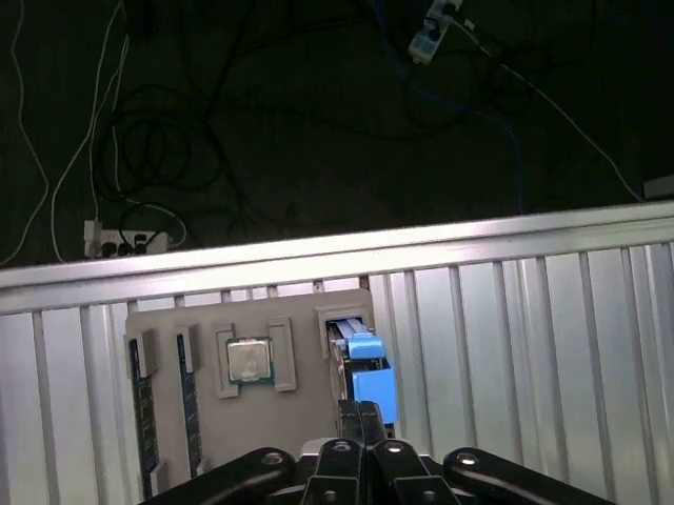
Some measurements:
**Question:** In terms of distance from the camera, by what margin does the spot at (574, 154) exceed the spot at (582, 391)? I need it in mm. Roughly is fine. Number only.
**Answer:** 866

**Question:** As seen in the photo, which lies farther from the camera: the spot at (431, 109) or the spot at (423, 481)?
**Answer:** spot at (431, 109)

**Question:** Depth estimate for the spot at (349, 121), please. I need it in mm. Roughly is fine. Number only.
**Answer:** 1200

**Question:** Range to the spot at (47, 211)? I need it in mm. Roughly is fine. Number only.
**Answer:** 1180

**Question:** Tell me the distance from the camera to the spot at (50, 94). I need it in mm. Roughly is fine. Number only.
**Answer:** 1185

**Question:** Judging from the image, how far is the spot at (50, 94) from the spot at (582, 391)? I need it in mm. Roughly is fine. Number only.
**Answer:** 1453

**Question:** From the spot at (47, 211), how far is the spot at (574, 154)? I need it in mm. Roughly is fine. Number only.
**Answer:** 1550

